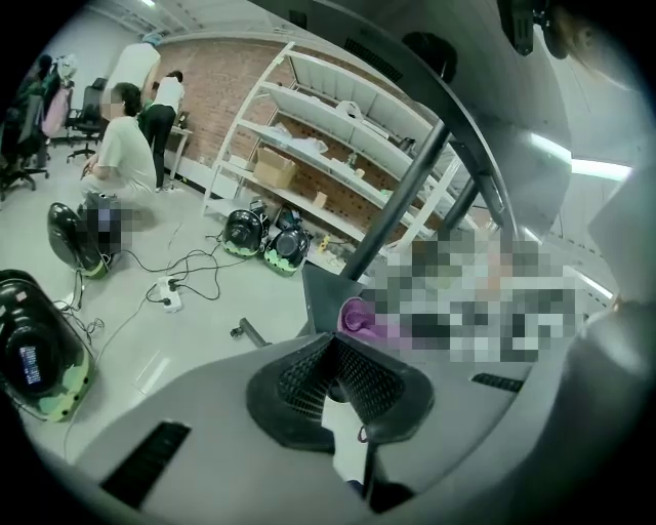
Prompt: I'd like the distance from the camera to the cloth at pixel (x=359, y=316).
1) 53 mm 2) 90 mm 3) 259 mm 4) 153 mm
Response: 4) 153 mm

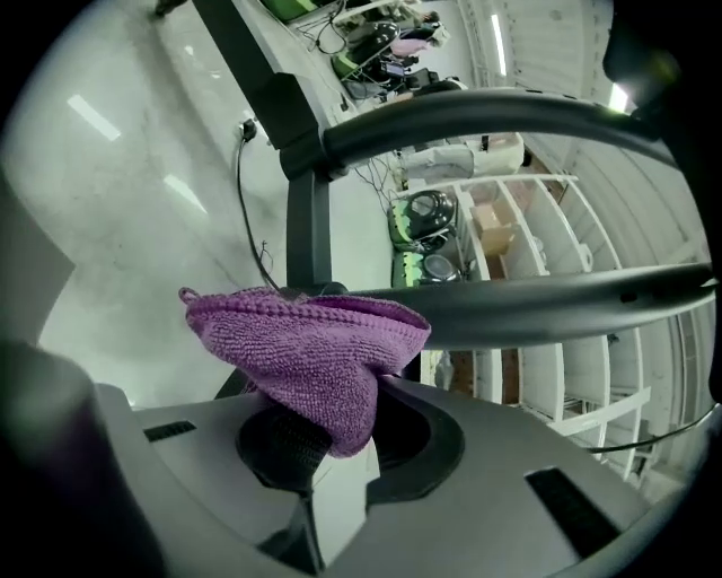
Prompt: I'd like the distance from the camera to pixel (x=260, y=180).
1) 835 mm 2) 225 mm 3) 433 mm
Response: 2) 225 mm

